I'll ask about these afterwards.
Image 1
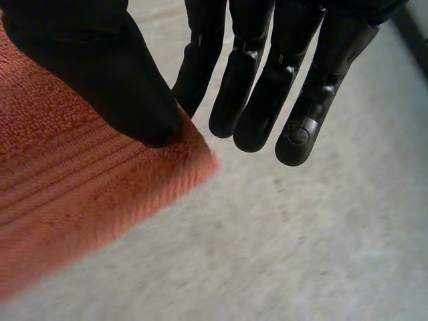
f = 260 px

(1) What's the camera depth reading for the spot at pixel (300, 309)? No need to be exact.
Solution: 572 mm.
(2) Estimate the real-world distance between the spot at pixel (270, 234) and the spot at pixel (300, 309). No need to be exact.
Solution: 174 mm.
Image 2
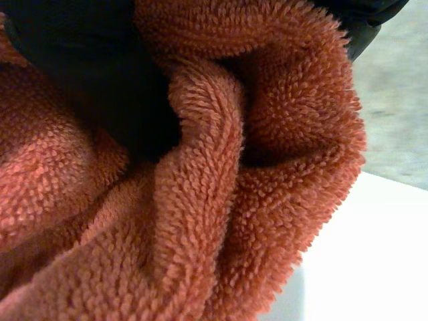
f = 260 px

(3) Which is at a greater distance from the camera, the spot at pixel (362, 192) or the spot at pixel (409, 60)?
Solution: The spot at pixel (409, 60).
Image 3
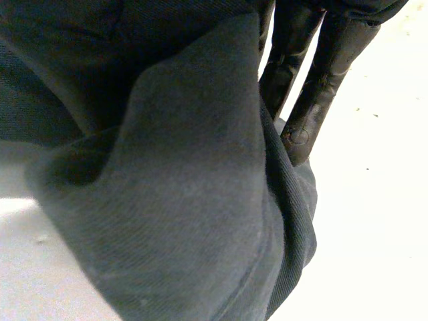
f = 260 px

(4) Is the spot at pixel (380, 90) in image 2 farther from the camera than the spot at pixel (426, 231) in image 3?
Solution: No.
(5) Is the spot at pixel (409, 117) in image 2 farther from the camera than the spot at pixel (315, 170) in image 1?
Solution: No.
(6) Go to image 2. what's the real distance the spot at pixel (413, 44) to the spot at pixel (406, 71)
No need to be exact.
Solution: 40 mm.
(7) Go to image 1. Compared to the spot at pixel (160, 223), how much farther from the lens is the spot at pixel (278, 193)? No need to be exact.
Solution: 113 mm.
